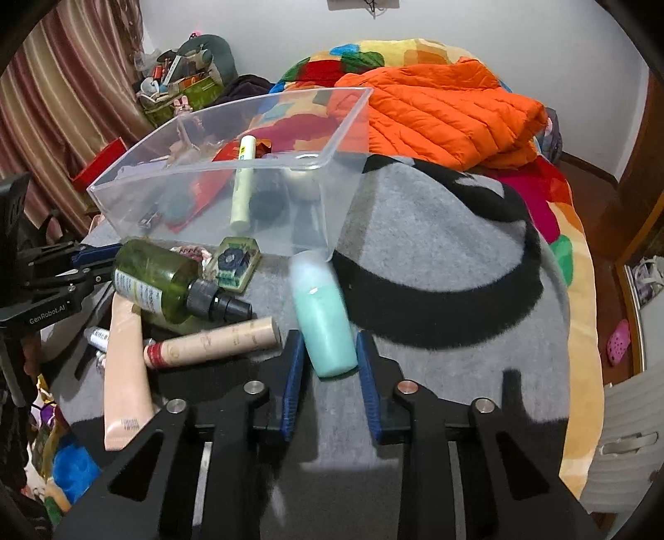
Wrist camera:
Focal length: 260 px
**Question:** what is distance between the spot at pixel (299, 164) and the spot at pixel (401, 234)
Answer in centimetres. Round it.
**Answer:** 9cm

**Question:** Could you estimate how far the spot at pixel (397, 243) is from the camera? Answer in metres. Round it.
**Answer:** 0.17m

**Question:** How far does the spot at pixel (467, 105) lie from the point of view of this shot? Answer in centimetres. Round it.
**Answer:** 33cm

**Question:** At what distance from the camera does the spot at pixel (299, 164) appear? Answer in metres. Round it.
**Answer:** 0.10m

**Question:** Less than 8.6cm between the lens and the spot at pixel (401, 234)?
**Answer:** No

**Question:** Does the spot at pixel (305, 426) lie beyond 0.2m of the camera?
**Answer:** No

